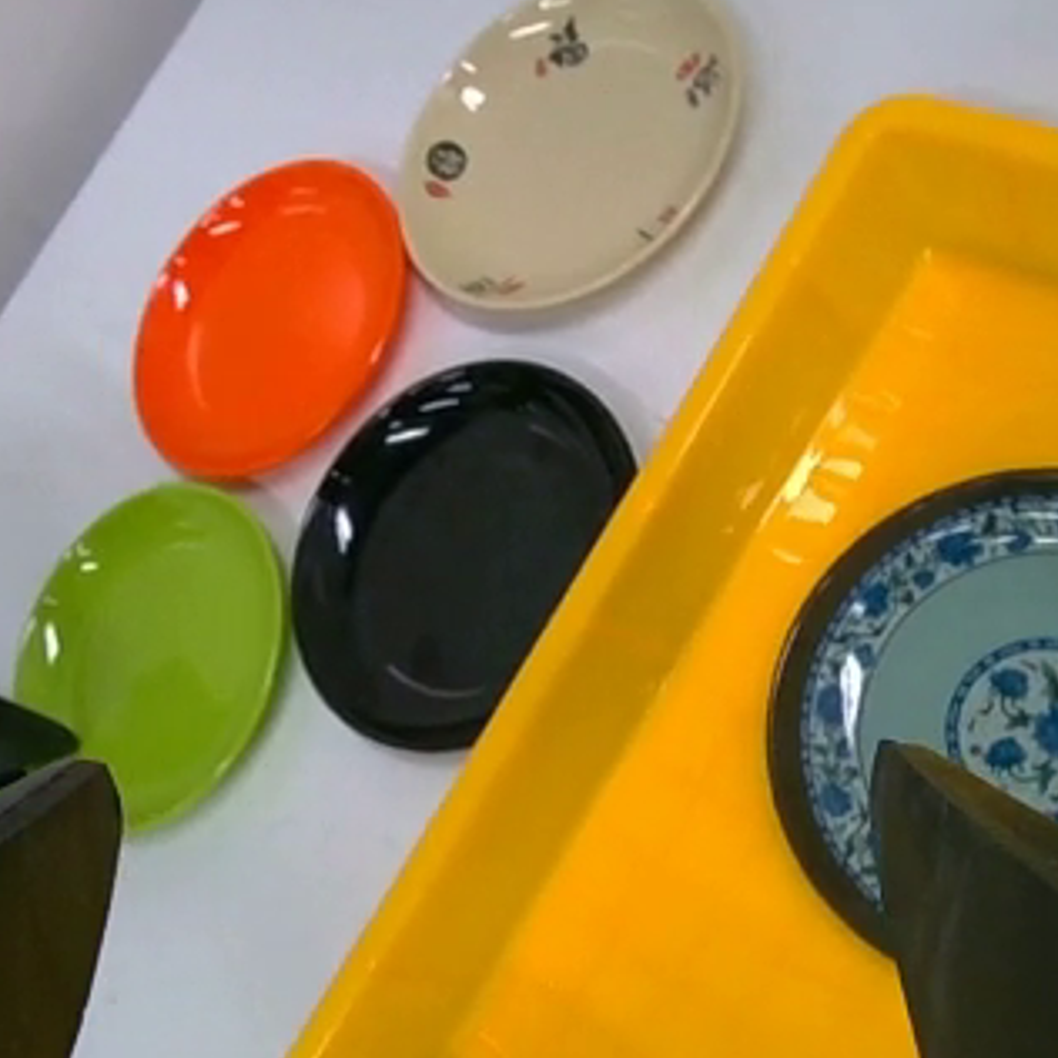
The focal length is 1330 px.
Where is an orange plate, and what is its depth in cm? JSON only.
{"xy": [269, 326], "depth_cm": 58.7}
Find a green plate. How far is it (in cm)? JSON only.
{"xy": [155, 627], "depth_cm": 56.8}
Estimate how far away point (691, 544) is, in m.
0.428
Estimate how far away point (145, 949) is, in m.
0.522
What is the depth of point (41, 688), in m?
0.588
